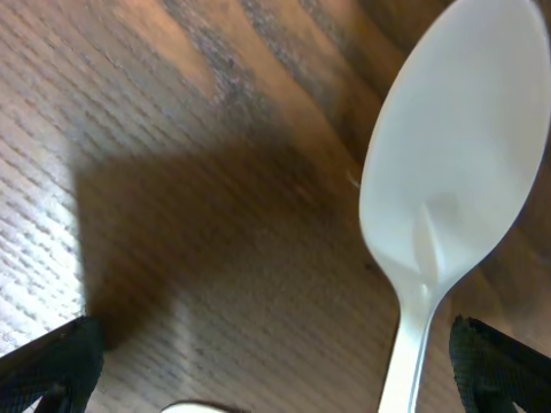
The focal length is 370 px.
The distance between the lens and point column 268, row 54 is 0.08 m.
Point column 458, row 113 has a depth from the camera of 0.08 m.
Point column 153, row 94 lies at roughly 0.08 m from the camera.
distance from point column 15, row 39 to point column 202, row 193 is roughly 0.05 m
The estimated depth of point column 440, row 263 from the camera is 0.09 m.
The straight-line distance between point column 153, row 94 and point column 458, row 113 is 0.06 m.
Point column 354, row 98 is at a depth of 0.08 m.
